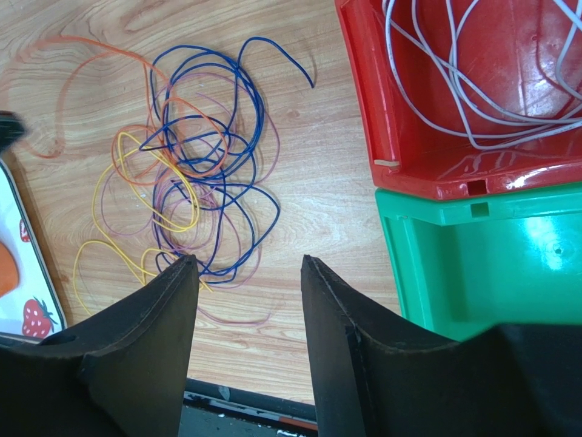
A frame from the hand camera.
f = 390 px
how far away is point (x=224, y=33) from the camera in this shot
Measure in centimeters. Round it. roughly 28cm
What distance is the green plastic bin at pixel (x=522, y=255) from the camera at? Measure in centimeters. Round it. roughly 25cm
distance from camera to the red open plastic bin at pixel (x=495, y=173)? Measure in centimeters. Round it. roughly 18cm
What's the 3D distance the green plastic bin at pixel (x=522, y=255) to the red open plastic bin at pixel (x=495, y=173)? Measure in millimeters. roughly 101mm
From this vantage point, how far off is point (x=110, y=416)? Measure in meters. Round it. roughly 0.06m
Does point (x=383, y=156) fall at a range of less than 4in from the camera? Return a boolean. false
